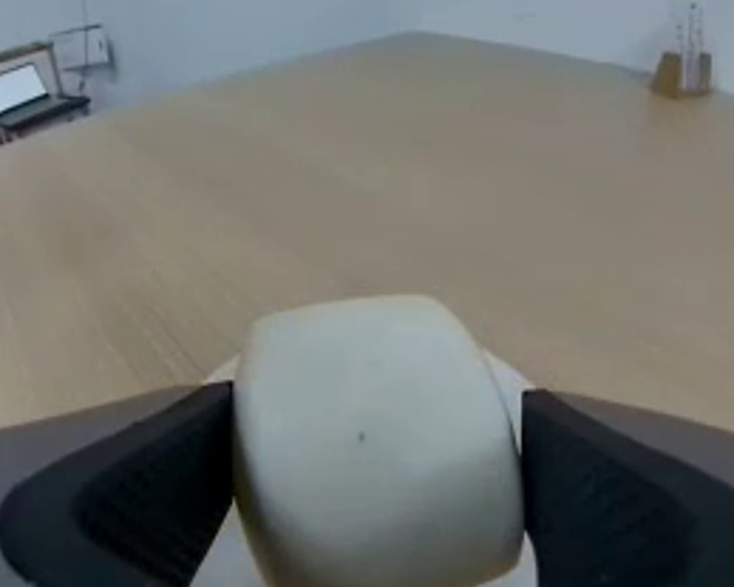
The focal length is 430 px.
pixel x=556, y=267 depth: 24 centimeters
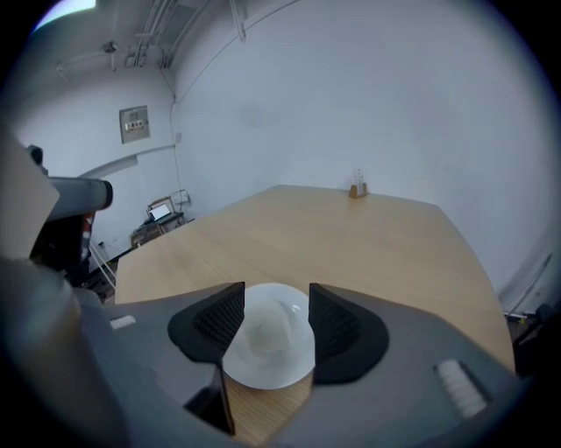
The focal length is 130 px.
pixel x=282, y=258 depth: 29 centimeters
